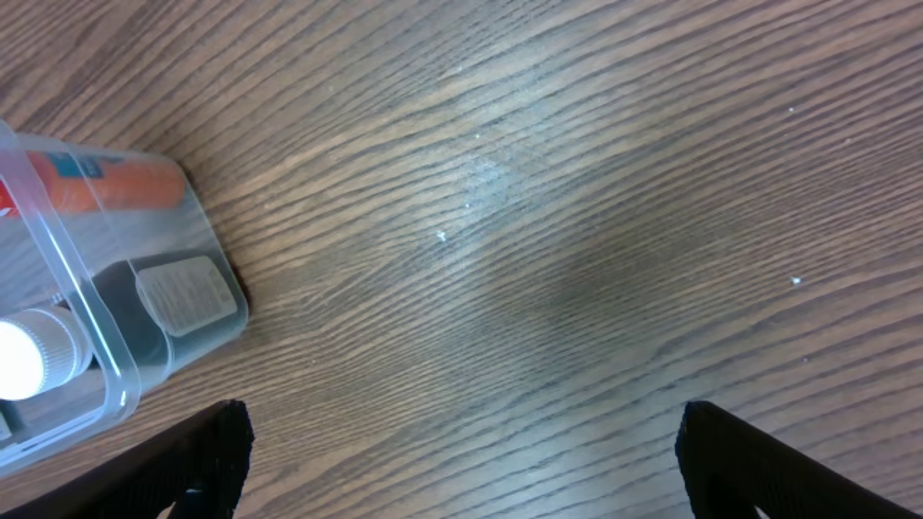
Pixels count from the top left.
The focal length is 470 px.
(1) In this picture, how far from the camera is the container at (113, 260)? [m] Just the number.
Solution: 0.195
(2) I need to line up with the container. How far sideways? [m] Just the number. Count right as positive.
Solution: -0.146
